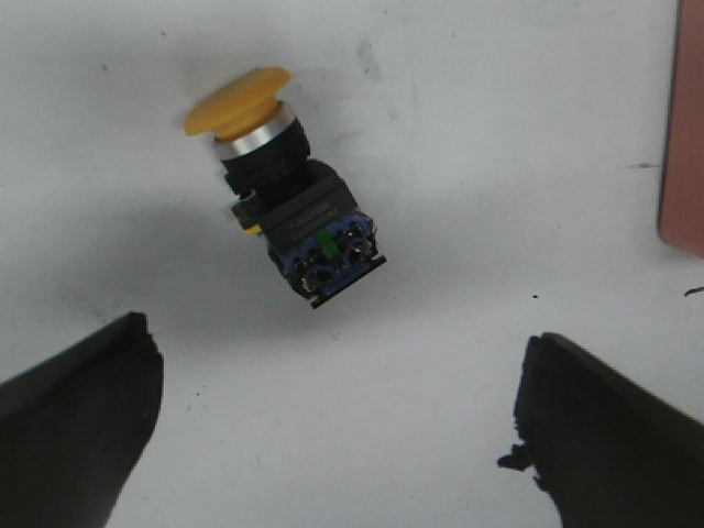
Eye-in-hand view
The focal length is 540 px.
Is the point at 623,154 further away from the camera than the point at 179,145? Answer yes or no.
yes

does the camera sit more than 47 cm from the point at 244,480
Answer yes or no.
no

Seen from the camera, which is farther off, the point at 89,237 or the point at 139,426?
point at 89,237

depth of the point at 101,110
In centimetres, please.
17.9

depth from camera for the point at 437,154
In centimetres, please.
22.1

